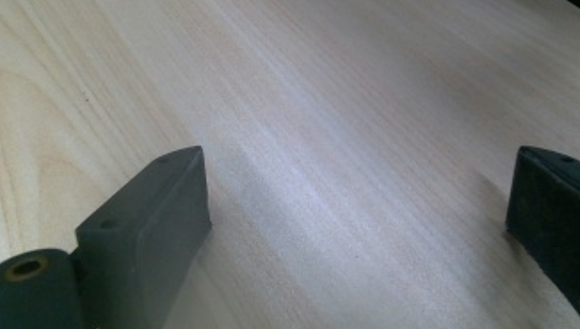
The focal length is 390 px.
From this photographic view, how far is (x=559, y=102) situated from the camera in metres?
0.112

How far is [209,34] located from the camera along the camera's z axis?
0.137m

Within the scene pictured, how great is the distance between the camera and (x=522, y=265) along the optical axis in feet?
0.306

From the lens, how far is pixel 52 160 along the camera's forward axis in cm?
11.9

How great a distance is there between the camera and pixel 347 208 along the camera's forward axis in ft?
0.341

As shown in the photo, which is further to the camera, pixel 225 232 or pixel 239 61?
pixel 239 61

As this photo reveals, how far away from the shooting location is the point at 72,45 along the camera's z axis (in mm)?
140

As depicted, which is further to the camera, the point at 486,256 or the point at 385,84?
the point at 385,84

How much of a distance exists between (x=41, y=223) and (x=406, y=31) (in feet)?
0.412

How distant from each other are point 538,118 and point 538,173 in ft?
0.153

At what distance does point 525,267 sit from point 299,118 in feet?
0.240

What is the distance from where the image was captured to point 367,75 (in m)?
0.123

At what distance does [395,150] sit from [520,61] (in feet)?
0.181

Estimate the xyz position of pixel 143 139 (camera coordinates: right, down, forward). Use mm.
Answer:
(-44, -8, 120)

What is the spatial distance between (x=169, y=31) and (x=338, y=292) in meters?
0.105

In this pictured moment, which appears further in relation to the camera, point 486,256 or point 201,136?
point 201,136

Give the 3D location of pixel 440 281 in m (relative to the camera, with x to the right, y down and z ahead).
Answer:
(0.037, 0.029, 0.094)

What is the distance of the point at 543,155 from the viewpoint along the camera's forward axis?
7.7cm

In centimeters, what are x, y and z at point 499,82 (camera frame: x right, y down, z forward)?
(6.7, -2.6, 11.7)

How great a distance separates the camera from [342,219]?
0.338 ft

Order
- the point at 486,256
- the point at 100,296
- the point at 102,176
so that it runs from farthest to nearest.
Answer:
1. the point at 102,176
2. the point at 486,256
3. the point at 100,296

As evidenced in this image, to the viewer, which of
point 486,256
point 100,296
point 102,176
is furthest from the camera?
point 102,176

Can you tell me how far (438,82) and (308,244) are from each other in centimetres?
6.6
